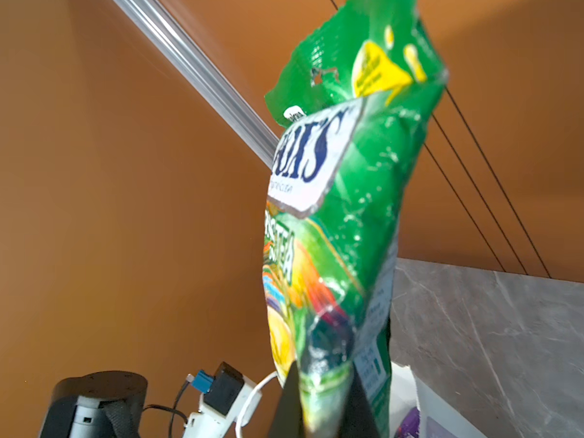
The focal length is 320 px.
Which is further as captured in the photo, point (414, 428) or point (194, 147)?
point (194, 147)

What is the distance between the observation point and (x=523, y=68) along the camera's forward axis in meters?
0.297

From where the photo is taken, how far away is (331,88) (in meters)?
0.090

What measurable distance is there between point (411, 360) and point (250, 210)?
423 mm

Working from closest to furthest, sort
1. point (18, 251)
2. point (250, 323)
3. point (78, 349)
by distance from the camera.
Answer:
point (18, 251) < point (78, 349) < point (250, 323)

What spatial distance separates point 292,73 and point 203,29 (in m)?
0.544

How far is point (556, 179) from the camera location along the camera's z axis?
0.369 meters

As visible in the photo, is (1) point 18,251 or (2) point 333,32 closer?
(2) point 333,32

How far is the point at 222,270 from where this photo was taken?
0.680 metres

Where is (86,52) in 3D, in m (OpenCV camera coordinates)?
(-0.340, -0.263, 0.557)

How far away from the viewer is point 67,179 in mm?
551

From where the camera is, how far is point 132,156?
1.955 ft

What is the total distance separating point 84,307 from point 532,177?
0.689 meters

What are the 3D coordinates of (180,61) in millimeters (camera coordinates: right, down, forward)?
(-210, -281, 619)

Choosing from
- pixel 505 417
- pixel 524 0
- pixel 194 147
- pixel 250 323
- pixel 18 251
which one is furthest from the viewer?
pixel 250 323

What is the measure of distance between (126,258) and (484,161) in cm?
58.9

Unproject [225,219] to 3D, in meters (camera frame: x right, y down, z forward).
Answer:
(-0.132, -0.002, 0.682)

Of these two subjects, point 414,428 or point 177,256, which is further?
point 177,256

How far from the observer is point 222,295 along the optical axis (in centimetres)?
68.3

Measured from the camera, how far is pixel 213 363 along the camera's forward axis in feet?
2.217

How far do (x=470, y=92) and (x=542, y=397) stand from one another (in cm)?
40.3

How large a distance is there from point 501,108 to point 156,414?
70.5cm

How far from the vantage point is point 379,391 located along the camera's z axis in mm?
87
